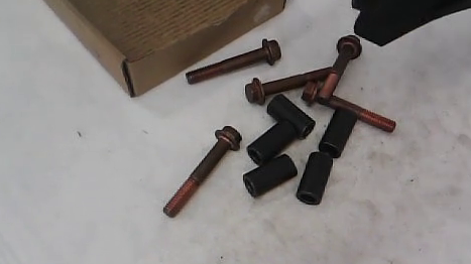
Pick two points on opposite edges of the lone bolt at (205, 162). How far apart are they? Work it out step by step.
True size ≈ 7.2 cm
Endpoints: (163, 208), (236, 130)
Size in the image = √((236 - 163)² + (208 - 130)²) = 107 px
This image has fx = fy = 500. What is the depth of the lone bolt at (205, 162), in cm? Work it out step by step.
Depth = focal length × true size / size in the image = 500 × 7.2 / 107 = 33.6 cm
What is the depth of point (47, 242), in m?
0.307
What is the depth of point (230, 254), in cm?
31.9
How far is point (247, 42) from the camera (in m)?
0.393
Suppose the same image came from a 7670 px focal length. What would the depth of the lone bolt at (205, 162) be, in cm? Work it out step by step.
Depth = focal length × true size / size in the image = 7670 × 7.2 / 107 = 516.1 cm
